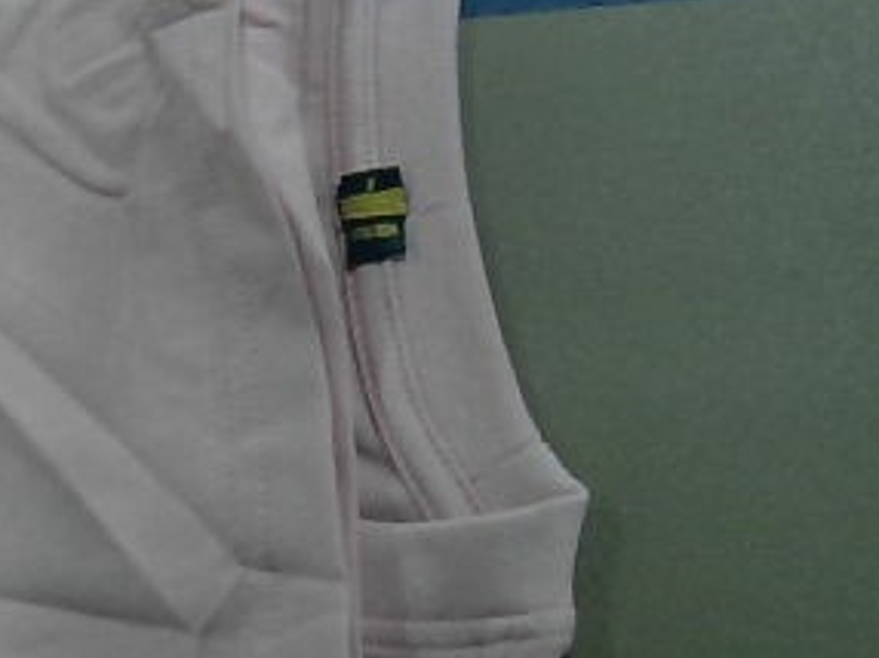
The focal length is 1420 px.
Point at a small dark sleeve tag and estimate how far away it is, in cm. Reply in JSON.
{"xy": [376, 192], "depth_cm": 25.8}
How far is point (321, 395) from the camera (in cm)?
24.6
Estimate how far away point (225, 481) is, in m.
0.247
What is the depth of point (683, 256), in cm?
24.2
